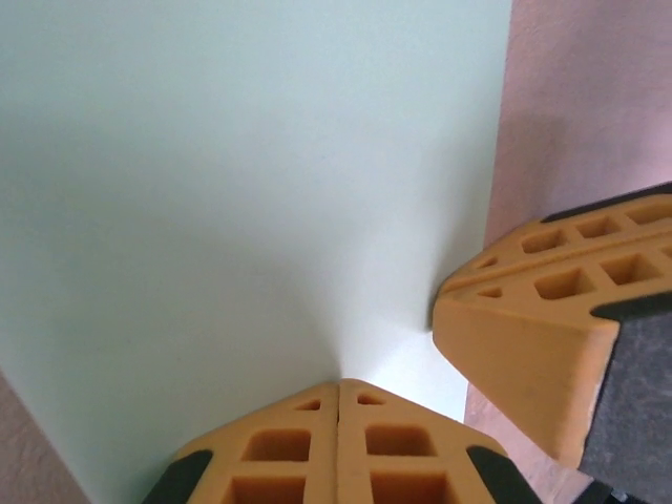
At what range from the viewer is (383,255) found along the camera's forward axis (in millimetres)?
85

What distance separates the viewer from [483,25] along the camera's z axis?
0.251ft

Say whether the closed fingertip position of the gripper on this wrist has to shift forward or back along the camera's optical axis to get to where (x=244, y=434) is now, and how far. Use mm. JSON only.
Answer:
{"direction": "back", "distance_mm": 25}

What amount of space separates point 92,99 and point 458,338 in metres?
0.085

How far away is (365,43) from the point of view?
64 mm

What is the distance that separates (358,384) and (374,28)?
0.068 meters

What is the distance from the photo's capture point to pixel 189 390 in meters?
0.070

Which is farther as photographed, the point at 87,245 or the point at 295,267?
the point at 295,267

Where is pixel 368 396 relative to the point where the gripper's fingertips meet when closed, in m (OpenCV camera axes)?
(0.007, -0.005, -0.011)

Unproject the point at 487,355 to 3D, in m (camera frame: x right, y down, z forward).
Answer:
(0.034, 0.023, 0.090)

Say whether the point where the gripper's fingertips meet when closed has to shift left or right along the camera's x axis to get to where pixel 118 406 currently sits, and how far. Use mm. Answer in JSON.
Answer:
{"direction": "left", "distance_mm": 34}

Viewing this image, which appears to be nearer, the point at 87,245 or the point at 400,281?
the point at 87,245

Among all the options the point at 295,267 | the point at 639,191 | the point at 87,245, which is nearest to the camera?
the point at 87,245

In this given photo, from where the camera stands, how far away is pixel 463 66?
0.078 metres

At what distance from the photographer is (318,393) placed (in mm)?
84

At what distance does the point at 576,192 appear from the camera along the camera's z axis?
12.5 centimetres

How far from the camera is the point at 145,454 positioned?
6.9cm

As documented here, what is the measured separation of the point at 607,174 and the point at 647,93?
2.6 cm

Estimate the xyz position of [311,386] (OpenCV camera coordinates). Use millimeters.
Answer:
(-4, 29, 87)

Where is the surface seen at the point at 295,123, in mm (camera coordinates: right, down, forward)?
(-5, -19, 62)

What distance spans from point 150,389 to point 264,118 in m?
0.046

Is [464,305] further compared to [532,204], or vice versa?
[532,204]

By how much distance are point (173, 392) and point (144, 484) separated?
2.0 cm

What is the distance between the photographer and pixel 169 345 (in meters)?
0.064

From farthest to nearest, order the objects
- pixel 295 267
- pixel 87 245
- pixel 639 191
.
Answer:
pixel 639 191 → pixel 295 267 → pixel 87 245

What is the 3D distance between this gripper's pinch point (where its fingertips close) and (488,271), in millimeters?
47

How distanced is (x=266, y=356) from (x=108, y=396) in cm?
2.7
